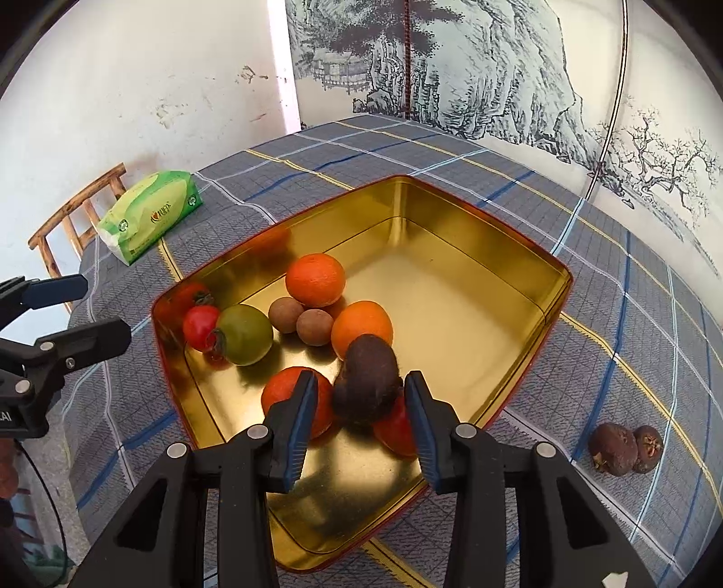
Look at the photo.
What is the depth value of the red tomato at [201, 326], in inches?

Approximately 6 inches

The dark brown fruit at [367, 380] is how far from the camera, in inches?

Approximately 4 inches

What is the depth value of the green tomato at [244, 334], in inches?

Approximately 6 inches

what depth is the gold tin at [452, 289] at
(Unit: inches)

Approximately 8 inches

Please report how much more distance separates the camera from the surface at [443, 157] than from the surface at [519, 263]. (Unit: inches)

Approximately 8 inches

depth of the surface at [408, 228]
(Unit: inches)

Approximately 10 inches

